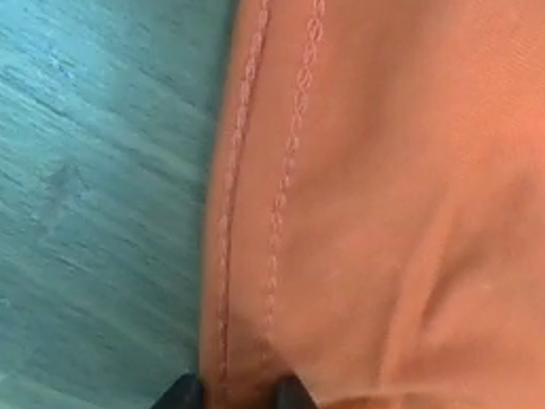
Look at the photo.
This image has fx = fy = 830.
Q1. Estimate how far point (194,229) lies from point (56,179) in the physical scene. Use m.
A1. 0.023 meters

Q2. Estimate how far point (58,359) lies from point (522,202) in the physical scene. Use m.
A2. 0.084 meters

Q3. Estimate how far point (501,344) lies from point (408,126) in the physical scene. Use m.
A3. 0.044 meters

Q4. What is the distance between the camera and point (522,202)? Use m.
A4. 0.135 meters

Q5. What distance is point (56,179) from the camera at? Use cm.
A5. 13.3 centimeters

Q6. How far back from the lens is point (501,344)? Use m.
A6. 0.145 meters

